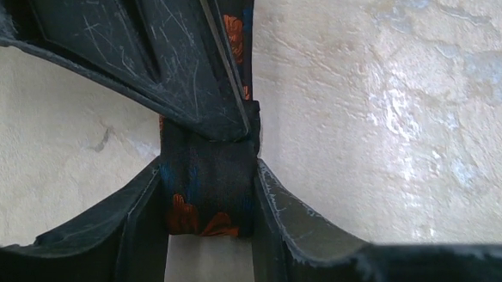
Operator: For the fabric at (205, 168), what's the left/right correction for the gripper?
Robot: Centering the tool tip on the fabric at (205, 168) calls for a sideways translation of 0.1 cm to the left.
